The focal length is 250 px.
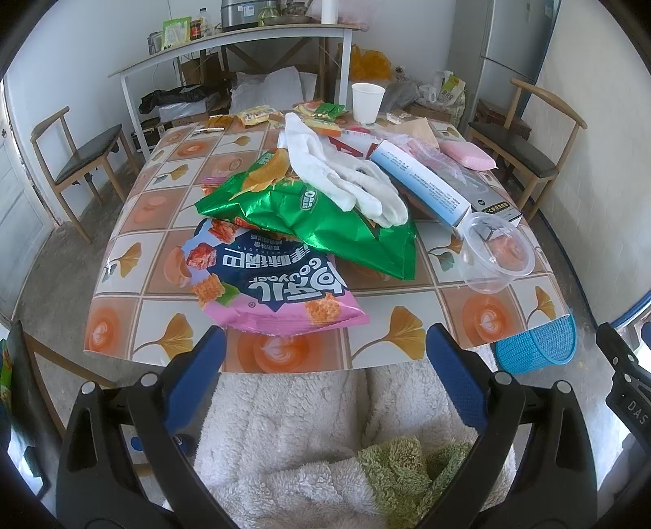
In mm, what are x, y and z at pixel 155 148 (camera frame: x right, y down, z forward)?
(-408, -264, 448)

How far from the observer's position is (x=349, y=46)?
68.9 cm

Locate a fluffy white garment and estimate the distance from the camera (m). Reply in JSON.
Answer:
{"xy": [309, 440], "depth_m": 0.170}

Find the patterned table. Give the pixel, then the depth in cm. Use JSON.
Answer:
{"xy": [309, 354], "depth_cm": 18.6}

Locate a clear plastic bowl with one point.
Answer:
(494, 252)

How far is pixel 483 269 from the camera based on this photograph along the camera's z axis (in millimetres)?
192

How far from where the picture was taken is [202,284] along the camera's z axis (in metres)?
0.17

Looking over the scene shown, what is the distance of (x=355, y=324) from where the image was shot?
0.18 meters

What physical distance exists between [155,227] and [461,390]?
1.146 ft

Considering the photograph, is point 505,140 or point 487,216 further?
point 505,140

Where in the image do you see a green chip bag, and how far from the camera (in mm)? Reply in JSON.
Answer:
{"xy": [326, 220], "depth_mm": 211}

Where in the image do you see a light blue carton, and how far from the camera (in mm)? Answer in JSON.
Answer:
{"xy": [419, 183], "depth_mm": 243}

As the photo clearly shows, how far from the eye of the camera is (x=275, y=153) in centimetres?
28.0

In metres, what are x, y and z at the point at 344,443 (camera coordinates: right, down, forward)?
(0.016, 0.167, 0.181)

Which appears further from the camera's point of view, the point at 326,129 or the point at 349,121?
the point at 349,121

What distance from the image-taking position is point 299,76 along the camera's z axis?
4.058 ft

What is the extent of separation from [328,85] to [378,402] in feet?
5.83

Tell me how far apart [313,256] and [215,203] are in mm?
108

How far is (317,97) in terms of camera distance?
141.1 cm

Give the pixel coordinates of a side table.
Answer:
[228,45]

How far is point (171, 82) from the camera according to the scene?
1162 mm

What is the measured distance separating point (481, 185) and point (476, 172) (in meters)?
0.12

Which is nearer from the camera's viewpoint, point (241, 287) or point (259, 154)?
point (241, 287)
